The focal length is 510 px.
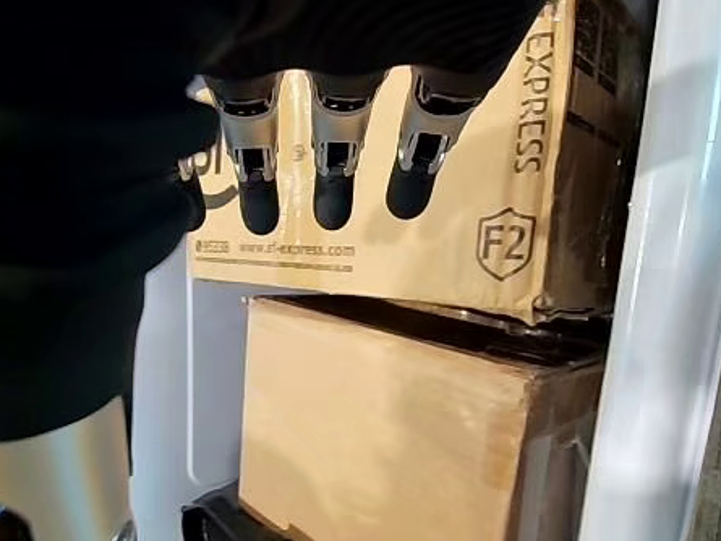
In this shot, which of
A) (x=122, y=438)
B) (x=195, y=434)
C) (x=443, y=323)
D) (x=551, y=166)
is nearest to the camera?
(x=122, y=438)

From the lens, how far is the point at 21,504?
5.9cm

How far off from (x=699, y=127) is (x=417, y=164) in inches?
2.85

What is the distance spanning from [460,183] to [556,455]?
5.89 inches

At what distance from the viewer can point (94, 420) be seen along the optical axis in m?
0.060

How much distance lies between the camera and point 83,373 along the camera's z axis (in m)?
0.057

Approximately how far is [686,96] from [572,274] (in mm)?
108

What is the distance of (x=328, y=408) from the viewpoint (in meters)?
0.334

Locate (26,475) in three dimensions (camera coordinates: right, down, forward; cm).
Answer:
(-4.1, 2.5, 5.7)

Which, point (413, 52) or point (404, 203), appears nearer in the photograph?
point (413, 52)

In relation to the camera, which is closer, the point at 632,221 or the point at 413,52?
the point at 413,52

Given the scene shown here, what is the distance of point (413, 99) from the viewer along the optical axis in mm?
131

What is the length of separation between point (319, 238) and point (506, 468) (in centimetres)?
15.2

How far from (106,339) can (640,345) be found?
14.8 centimetres

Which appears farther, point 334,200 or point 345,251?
point 345,251

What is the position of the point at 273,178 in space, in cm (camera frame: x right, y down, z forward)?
(-2.8, -2.9, 16.3)

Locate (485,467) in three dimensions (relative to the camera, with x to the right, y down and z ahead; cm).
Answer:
(6.2, 9.9, 26.0)

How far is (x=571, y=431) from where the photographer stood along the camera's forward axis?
0.904ft

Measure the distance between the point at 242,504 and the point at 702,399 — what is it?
0.347 metres

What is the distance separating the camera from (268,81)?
0.393 feet

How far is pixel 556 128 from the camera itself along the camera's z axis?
0.703 feet

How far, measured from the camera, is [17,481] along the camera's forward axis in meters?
0.057

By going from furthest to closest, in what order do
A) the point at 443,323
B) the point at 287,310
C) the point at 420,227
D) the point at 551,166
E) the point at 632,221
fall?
1. the point at 287,310
2. the point at 443,323
3. the point at 420,227
4. the point at 551,166
5. the point at 632,221
